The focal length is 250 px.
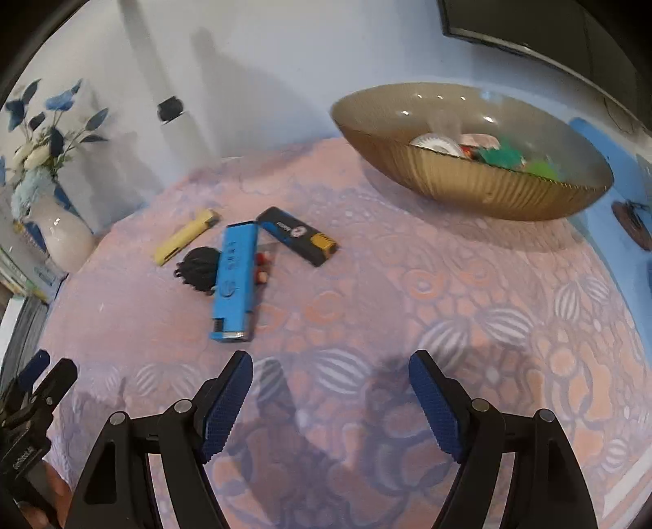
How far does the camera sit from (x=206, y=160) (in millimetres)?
288

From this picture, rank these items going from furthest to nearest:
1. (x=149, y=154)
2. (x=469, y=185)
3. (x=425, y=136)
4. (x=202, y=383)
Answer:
1. (x=149, y=154)
2. (x=425, y=136)
3. (x=202, y=383)
4. (x=469, y=185)

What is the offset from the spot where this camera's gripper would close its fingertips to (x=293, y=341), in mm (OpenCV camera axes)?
(-21, -6, 9)

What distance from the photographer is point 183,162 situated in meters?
0.272

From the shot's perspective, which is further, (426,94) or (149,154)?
(149,154)

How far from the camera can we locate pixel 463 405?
6.8 cm

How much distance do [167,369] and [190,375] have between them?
0.078 ft

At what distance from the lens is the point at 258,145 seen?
1.145ft

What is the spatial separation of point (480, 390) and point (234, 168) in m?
0.324

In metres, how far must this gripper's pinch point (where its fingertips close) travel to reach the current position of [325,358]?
0.003

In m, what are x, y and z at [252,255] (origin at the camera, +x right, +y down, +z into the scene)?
(-0.049, -0.021, 0.156)

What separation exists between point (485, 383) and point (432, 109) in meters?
0.289

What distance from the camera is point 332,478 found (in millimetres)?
91

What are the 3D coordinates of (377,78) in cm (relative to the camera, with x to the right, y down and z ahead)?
(7.2, -30.8, 26.8)

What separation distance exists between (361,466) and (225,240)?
15.9cm

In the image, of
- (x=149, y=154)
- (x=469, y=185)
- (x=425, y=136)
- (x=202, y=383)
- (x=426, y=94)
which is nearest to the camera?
(x=469, y=185)

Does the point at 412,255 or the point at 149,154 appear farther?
the point at 149,154

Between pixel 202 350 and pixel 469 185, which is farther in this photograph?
pixel 202 350

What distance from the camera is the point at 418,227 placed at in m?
0.169

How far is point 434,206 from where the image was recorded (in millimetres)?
180

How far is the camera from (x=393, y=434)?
0.098 m

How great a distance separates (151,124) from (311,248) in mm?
394

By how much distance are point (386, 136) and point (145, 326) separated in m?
0.299

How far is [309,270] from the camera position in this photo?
16.8cm

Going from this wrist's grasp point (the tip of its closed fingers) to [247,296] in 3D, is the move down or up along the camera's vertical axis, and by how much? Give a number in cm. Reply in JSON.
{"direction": "up", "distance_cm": 3.1}

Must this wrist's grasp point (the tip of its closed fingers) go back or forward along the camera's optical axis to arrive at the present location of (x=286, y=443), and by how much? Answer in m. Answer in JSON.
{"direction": "back", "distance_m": 0.024}

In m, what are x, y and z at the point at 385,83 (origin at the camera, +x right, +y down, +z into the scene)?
(0.084, -0.304, 0.275)
